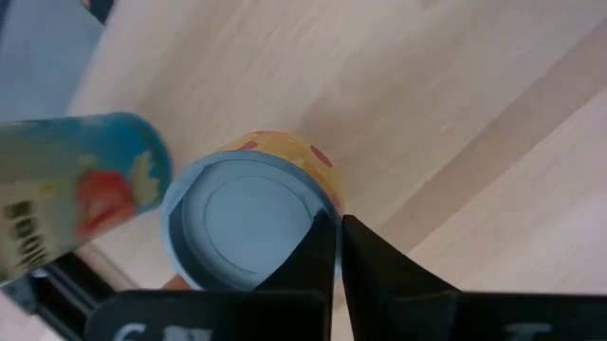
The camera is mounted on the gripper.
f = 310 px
1. From this vantage point, how far off is the blurred can near (71, 189) (millimeters)?
From the viewpoint of this photo, the blurred can near (71, 189) is 128 mm away.
2. What's the camera's distance to the blue-topped can near (248, 220) (millimeters)?
From the lens, the blue-topped can near (248, 220) is about 117 mm away.
3. depth from camera for the spot at (500, 164)
Give it in millimeters.
The distance from the camera to the spot at (500, 164) is 186 mm.
4. Of the spot at (331, 13) and the spot at (587, 191), is the latter farther from the camera?
yes
5. Is it more than 100 mm from the camera to the spot at (509, 270)?
yes
6. camera to the spot at (463, 122) distance pls
Give it in millimeters.
The spot at (463, 122) has a depth from the camera of 145 mm.
